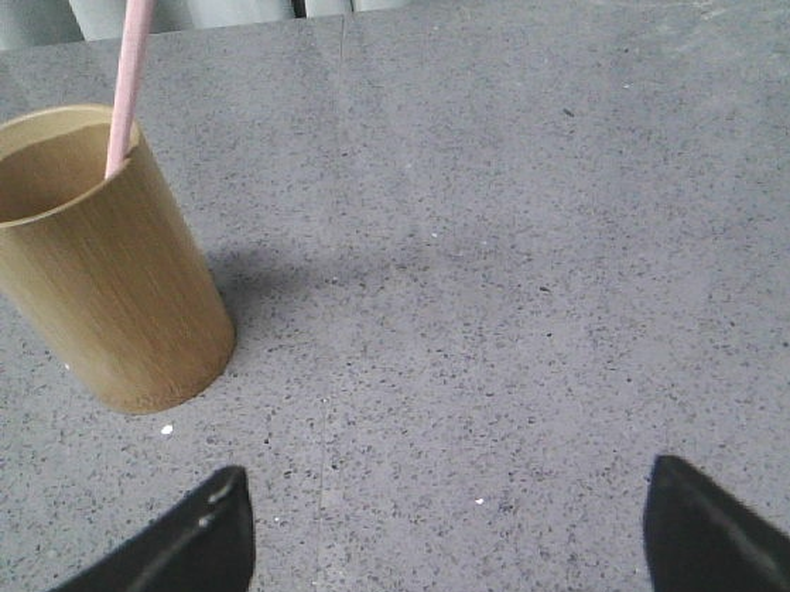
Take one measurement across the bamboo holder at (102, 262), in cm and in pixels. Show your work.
Actual span ≈ 14.7 cm
Opposite edges: (24, 116), (167, 407)
Apparent span = √((167 - 24)² + (407 - 116)²) = 324 px
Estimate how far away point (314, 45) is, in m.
0.59
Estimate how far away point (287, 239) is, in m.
0.44
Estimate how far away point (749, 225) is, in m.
0.41
